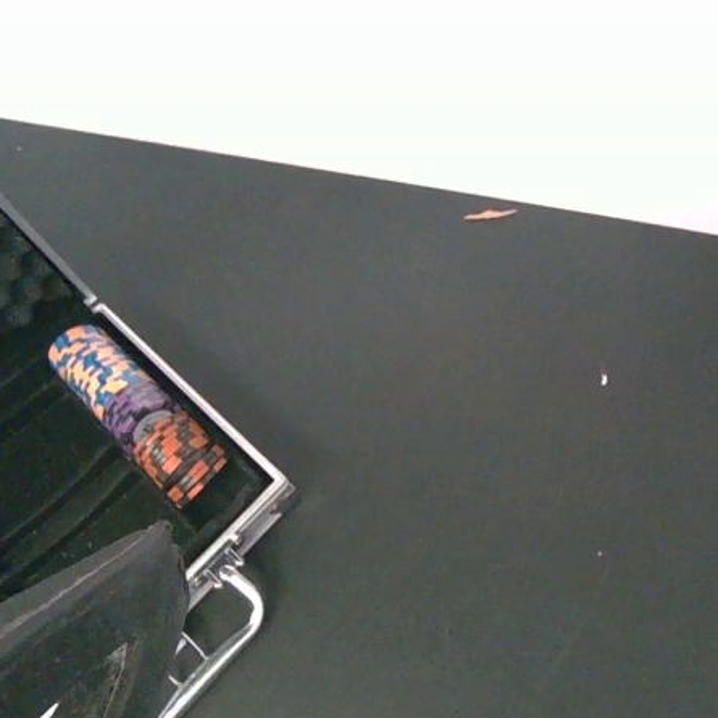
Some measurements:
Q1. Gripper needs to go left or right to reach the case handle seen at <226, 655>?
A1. left

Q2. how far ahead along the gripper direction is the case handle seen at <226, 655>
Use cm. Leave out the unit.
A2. 15.2

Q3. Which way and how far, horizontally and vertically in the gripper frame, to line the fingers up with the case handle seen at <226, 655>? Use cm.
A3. left 12.6, then down 22.1

